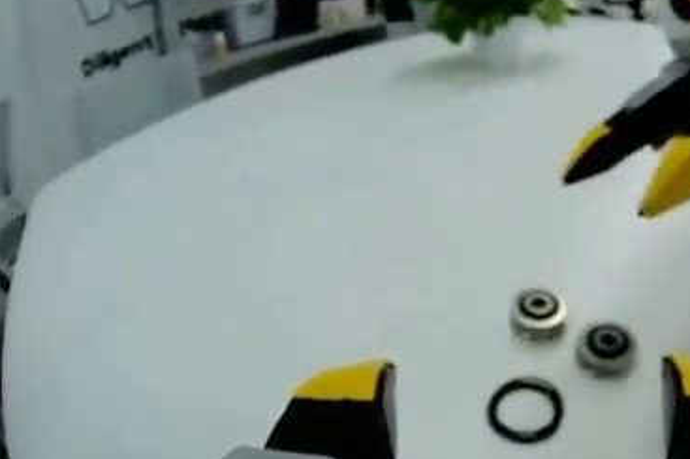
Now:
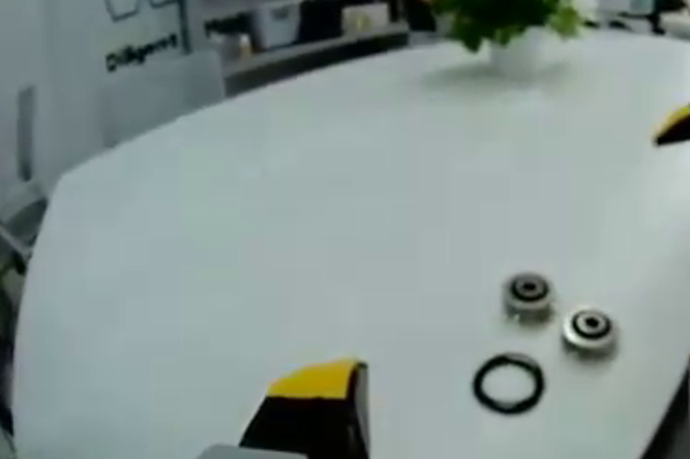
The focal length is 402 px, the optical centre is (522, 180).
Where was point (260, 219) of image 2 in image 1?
[242, 234]
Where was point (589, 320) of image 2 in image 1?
[605, 337]
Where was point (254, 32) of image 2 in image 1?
[230, 30]
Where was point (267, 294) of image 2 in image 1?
[256, 321]
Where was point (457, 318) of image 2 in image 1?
[463, 341]
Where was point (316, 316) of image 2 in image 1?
[311, 345]
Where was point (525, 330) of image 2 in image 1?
[538, 350]
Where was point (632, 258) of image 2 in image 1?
[640, 264]
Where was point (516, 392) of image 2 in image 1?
[533, 419]
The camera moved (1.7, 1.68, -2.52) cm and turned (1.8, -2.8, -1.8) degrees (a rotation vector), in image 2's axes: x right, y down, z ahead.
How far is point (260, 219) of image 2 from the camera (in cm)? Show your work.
Match in image 1: (242, 234)
Lens distortion: too large to triangulate
Depth by eye: about 40.5 cm
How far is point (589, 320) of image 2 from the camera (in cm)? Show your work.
Match in image 1: (605, 337)
Lens distortion: too large to triangulate
Depth by eye: about 27.9 cm
